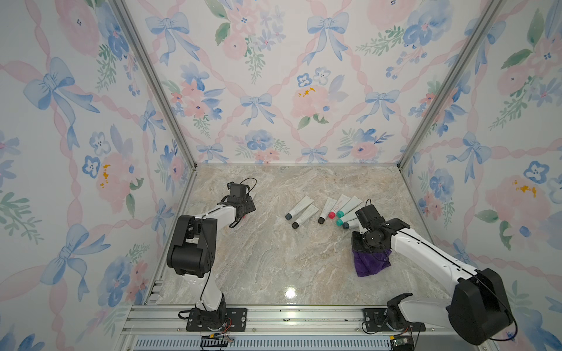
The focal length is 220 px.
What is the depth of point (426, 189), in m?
1.063
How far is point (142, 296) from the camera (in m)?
0.848
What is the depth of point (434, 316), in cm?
53.2
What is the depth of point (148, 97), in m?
0.884
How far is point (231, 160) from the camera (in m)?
1.259
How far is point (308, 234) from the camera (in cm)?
96.9
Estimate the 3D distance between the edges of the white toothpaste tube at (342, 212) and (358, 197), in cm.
12.7
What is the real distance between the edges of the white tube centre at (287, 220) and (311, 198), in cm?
17.4
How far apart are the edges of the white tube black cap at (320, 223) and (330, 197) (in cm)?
15.9
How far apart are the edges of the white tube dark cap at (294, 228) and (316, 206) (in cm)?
15.7
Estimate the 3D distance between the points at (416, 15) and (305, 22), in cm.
37.5
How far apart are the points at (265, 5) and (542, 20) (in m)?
0.783
